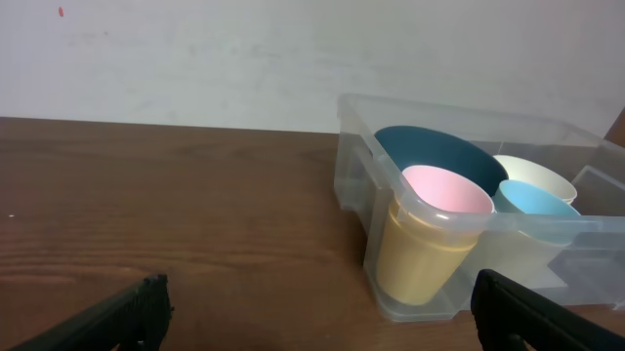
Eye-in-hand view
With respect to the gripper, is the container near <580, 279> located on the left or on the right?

Right.

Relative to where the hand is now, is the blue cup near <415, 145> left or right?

Right.

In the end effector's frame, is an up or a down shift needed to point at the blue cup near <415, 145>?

Down.

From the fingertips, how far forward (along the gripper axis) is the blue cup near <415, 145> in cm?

35.5 centimetres.

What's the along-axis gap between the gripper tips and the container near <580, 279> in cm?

16.2 centimetres.

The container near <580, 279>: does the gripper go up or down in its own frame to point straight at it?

Down.

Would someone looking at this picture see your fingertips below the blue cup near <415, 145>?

Yes.

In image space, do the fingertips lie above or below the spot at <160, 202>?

Below.

